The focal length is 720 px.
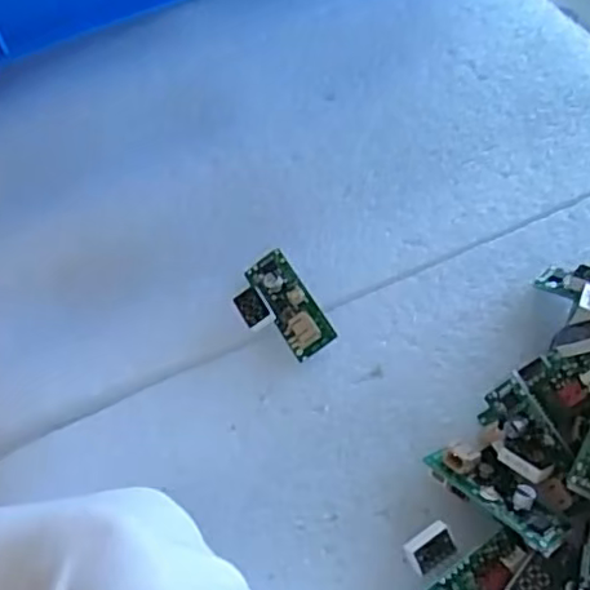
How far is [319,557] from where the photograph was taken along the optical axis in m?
0.19

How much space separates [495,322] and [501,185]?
2.25 inches

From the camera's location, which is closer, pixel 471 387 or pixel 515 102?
pixel 471 387

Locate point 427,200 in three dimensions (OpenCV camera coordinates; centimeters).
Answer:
(4.6, -3.3, 25.2)

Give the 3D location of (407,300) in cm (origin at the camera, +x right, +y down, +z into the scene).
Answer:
(3.5, 0.2, 22.9)

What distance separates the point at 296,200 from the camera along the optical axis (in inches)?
9.90

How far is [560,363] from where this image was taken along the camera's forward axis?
0.652 feet

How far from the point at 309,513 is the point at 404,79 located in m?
0.17

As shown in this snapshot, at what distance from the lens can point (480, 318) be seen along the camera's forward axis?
22.6cm

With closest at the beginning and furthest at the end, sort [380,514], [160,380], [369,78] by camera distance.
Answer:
[380,514]
[160,380]
[369,78]

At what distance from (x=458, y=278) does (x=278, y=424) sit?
7.6cm

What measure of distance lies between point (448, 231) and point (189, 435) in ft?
0.36

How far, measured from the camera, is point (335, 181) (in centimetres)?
25.5

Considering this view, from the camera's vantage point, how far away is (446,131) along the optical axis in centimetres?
26.9

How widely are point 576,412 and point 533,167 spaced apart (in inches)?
3.94

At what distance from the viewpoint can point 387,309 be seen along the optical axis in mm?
227

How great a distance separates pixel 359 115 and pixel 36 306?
137 mm

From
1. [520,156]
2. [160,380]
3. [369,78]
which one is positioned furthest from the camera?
[369,78]

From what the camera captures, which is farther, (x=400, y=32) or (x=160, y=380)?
(x=400, y=32)

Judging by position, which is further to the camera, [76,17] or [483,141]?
[76,17]

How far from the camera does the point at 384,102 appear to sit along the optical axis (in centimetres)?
28.0

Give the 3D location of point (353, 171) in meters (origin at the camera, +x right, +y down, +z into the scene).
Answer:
(0.021, -0.044, 0.259)

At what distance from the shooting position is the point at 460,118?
0.27 m
